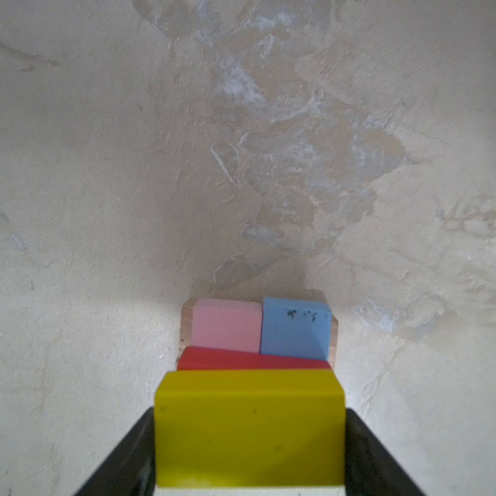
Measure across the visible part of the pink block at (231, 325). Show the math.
Real size: about 2.9 cm
Edges: (192, 322), (260, 328)
Apparent size = sqrt((260 - 192)^2 + (328 - 322)^2) = 68 px
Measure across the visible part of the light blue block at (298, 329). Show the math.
Real size: about 2.9 cm
Edges: (262, 326), (330, 332)
Apparent size = sqrt((330 - 262)^2 + (332 - 326)^2) = 68 px
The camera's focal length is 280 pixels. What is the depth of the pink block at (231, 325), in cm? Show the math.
Depth = focal length * real size / apparent size = 280 * 2.9 / 68 = 11.9 cm
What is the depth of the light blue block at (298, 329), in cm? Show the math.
Depth = focal length * real size / apparent size = 280 * 2.9 / 68 = 11.9 cm
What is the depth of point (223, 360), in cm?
10.8
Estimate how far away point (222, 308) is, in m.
0.117
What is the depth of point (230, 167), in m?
0.144
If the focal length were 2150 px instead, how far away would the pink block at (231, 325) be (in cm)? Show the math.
Depth = focal length * real size / apparent size = 2150 * 2.9 / 68 = 91.7 cm
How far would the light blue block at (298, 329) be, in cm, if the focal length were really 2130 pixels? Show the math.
Depth = focal length * real size / apparent size = 2130 * 2.9 / 68 = 90.8 cm
